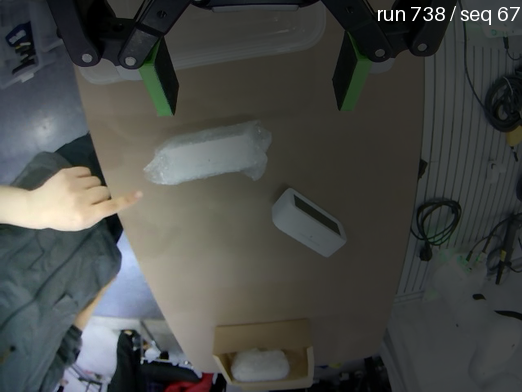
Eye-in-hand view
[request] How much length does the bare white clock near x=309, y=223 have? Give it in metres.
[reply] 0.140
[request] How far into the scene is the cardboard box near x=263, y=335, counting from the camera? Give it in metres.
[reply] 0.671
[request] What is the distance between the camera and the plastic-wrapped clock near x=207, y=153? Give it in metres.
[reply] 0.419
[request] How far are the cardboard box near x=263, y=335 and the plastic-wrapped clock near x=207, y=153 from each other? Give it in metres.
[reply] 0.488
